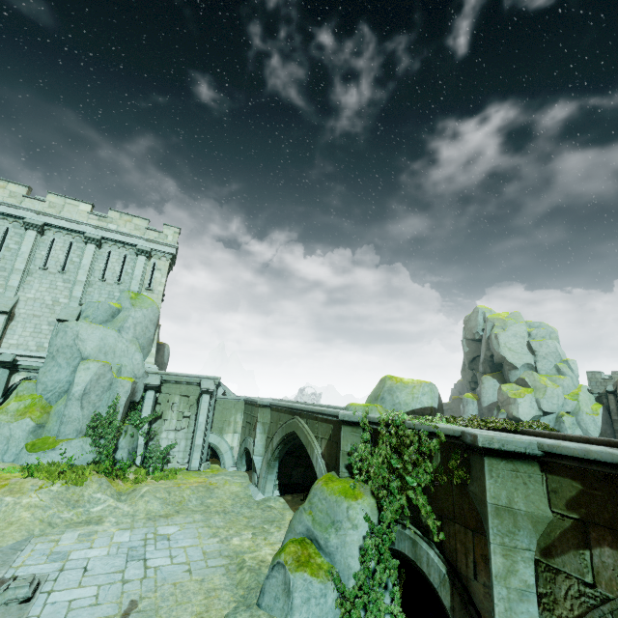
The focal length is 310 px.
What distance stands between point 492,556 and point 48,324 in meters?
23.8

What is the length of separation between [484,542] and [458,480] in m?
1.10

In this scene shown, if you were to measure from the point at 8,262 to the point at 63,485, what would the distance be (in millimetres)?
14224

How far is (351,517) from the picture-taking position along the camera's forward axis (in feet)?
27.0

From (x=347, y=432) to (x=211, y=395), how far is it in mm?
14312

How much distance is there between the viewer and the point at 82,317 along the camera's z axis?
19.5 metres

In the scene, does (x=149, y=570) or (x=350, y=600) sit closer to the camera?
(x=350, y=600)

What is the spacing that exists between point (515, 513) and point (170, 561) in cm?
1033

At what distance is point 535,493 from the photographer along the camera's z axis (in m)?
5.43

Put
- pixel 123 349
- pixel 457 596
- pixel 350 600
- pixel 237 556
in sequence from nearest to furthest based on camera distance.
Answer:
pixel 457 596
pixel 350 600
pixel 237 556
pixel 123 349

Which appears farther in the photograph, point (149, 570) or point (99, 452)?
point (99, 452)

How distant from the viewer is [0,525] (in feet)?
35.9

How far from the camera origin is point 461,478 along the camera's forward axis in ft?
22.3

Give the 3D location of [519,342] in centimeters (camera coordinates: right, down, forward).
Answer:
(2631, 415, 3853)

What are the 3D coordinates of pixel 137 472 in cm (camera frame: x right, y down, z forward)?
(-990, 945, 1784)

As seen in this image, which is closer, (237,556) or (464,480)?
(464,480)

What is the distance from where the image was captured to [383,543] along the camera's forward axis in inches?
313

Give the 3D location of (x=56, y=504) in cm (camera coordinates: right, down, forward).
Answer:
(-1027, 795, 1257)

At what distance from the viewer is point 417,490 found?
24.8 feet

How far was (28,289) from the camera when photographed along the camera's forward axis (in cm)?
1911

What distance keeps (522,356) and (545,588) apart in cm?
3927

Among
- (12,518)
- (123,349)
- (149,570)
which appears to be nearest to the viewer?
(149,570)

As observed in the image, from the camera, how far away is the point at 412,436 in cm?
792
